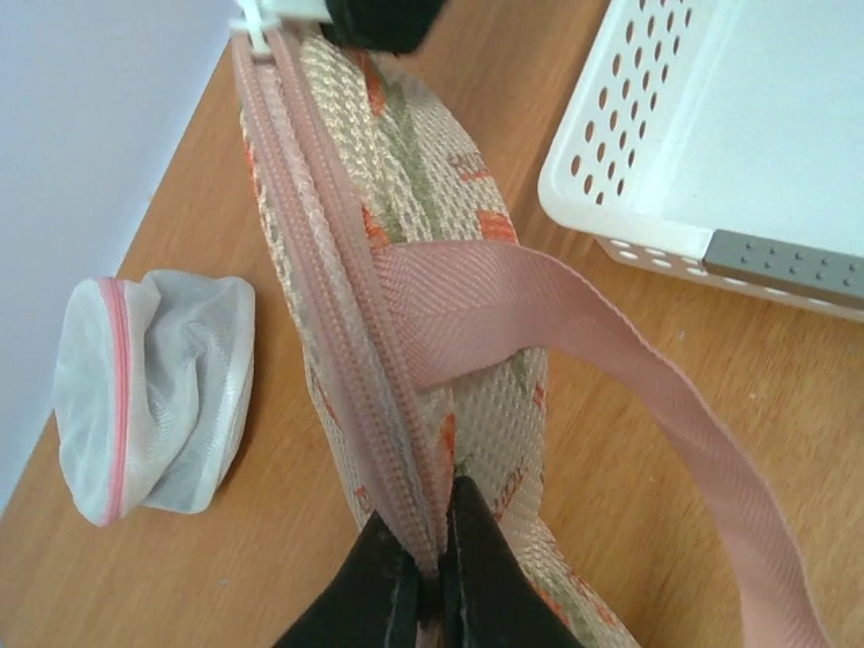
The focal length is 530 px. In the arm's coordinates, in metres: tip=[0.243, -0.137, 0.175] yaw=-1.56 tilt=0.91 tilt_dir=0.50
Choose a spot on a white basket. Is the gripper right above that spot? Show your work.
White basket: pixel (706, 154)
Going straight down, the gripper lands at: (631, 502)
Gap right in the image ≈ 0.052 m
Gap up in the image ≈ 0.159 m
Image right, in the arm's axes = (cos(yaw), sin(yaw)) = (cos(-1.56), sin(-1.56)) = (0.011, -1.000)
Image up, in the arm's axes = (-sin(yaw), cos(yaw)) = (1.000, 0.011)
Move = gap right × image right + gap up × image up = 0.052 × (0.011, -1.000) + 0.159 × (1.000, 0.011) = (0.160, -0.050) m
Target = tip + move = (0.243, -0.137) + (0.160, -0.050) = (0.403, -0.187) m
Distance to move = √(0.160² + (-0.050)²) = 0.168 m
Lined up (within 0.02 m)? 0.168 ≥ 0.02, so no
